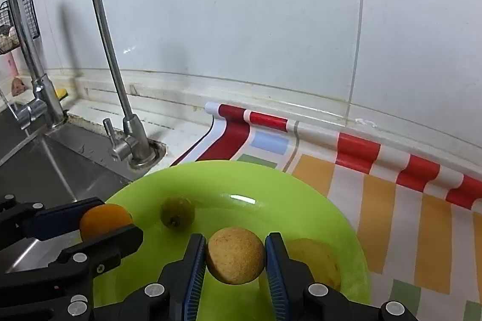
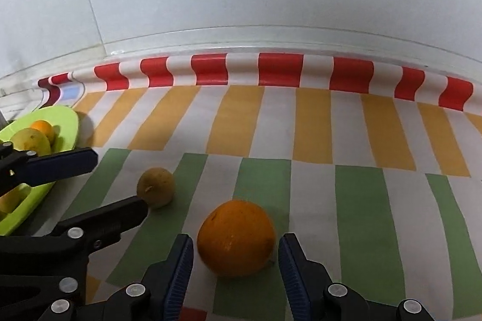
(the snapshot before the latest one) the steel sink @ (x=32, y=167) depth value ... 34.2 cm
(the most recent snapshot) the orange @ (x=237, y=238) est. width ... 4.0 cm
